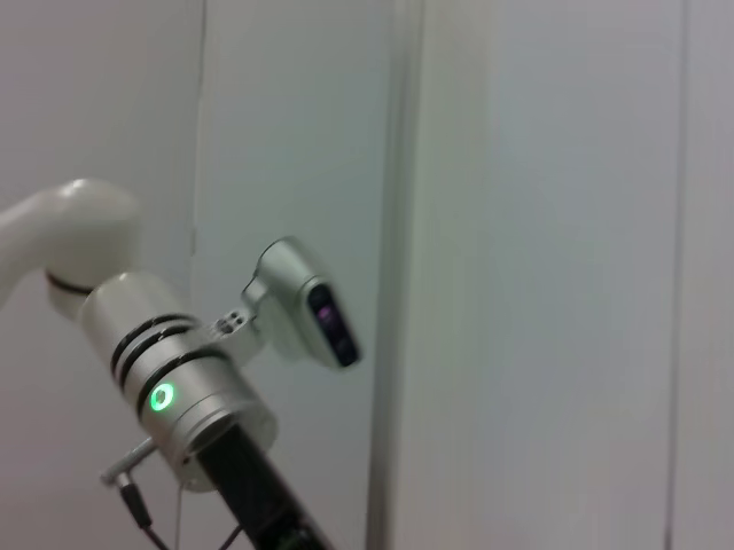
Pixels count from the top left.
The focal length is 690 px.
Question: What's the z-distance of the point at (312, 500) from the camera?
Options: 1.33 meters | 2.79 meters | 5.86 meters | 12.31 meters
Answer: 1.33 meters

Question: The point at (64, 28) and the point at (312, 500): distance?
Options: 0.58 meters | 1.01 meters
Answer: 1.01 meters

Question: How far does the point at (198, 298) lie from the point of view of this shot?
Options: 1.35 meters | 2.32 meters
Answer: 1.35 meters

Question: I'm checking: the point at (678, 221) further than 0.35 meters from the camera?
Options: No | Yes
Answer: Yes

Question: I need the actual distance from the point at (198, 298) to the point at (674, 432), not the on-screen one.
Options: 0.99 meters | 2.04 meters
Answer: 0.99 meters

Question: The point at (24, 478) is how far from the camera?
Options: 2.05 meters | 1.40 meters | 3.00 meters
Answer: 1.40 meters

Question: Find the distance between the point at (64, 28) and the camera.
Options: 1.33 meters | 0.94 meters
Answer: 1.33 meters

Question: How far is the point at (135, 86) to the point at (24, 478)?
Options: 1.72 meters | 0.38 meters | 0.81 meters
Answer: 0.81 meters

